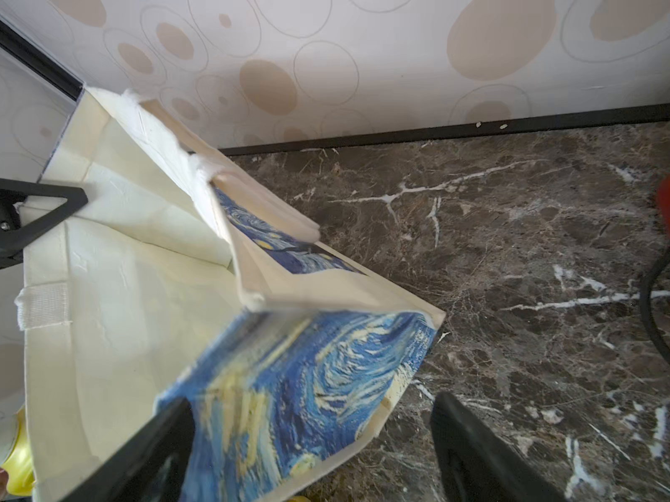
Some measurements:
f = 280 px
Prompt: Looking at this photo, what's the depth of the point at <361, 49>?
Response: 387 mm

Prompt: Tell me which of the point at <534, 239> and the point at <227, 147> sits nearer to the lens.
Response: the point at <534, 239>

Prompt: The point at <100, 475> is how far from the camera?
Response: 58 mm

Prompt: What's the spatial distance between the point at <534, 239> and the point at <619, 436>?
Response: 181 mm

Prompt: I'd like the distance from the camera to the point at <548, 463>.
Response: 276 mm

Prompt: Camera-to-point at <619, 436> range?
Response: 267 mm

Prompt: Give me the depth of the point at <542, 339>.
Response: 309 mm

Prompt: Estimate how far the point at <361, 49> lies from the point at <542, 339> in the physical scene.
Response: 393 mm

